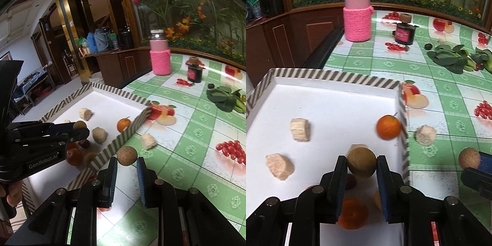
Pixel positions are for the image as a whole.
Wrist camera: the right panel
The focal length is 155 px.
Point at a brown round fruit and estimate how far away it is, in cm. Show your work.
Location: (362, 162)
Endpoints: (347, 162), (376, 160)
Size in pixels = sqrt((376 - 347)^2 + (162 - 160)^2) = 29 px
True size: about 2.2 cm
Depth = focal length * true size / size in pixels = 155 * 2.2 / 29 = 11.8 cm
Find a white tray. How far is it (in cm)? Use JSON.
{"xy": [328, 104], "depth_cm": 23.1}
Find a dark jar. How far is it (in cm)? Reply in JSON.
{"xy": [404, 33], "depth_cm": 36.6}
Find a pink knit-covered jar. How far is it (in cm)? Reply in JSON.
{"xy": [357, 19], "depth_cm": 33.7}
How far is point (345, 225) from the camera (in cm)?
11.8
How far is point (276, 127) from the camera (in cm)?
19.7
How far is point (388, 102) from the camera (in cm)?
24.2
